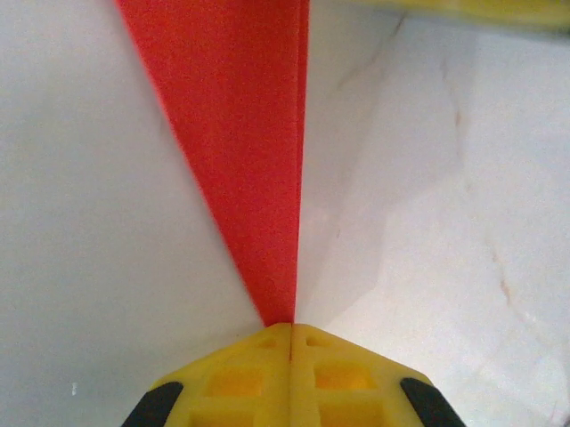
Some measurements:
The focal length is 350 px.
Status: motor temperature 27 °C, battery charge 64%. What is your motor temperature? My motor temperature is 27 °C.
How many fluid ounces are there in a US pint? There are 16 US fluid ounces in a US pint.
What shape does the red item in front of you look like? It looks like a long, narrow triangle that tapers to a point.
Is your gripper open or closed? My gripper is closed, with its two fingertips together.
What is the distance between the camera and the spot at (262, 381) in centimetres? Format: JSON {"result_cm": 6.9}
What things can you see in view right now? I can see a red tapered item, my yellow gripper fingers, a pale marble-like surface with faint brown veins, and part of something yellow at the top edge.
